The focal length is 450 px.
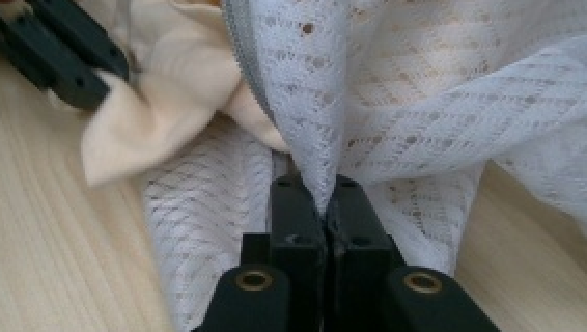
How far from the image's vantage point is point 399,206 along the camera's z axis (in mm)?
142

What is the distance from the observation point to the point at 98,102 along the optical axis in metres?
0.159

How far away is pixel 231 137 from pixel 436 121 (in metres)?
0.083

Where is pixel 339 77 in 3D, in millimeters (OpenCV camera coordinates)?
(9, -17, 89)

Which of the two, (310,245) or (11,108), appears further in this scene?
(11,108)

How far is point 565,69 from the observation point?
11.2 cm

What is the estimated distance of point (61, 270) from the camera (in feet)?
0.501

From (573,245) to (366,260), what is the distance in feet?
0.378

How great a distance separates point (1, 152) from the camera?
0.591 ft

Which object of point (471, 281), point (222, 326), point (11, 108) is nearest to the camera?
point (222, 326)

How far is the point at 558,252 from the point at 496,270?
0.074ft

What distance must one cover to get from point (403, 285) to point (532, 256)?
4.09 inches

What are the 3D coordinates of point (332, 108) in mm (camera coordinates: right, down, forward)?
(8, -11, 91)

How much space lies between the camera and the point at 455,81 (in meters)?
0.121

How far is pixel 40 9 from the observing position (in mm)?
156

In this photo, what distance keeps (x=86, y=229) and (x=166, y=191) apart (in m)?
0.033

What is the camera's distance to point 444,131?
4.59 inches

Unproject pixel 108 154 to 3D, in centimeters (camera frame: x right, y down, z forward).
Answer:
(-6.0, -0.4, 14.2)

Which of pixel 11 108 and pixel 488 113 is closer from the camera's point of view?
pixel 488 113

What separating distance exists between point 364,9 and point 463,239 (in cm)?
8.8

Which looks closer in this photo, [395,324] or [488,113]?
[395,324]

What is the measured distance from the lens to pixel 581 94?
11.2 cm

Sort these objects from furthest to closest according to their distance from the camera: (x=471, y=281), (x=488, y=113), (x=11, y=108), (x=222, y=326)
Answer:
(x=11, y=108) > (x=471, y=281) > (x=488, y=113) > (x=222, y=326)
